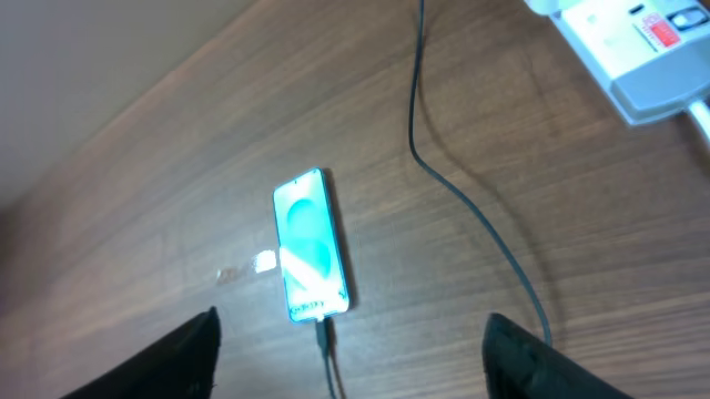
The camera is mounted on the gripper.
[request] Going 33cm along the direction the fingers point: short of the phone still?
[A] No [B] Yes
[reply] [A]
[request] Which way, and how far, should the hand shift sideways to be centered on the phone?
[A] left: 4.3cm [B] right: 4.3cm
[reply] [A]
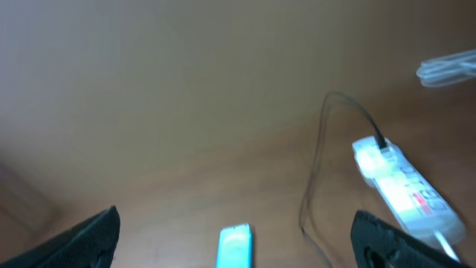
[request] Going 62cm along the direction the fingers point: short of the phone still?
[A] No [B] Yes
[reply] [A]
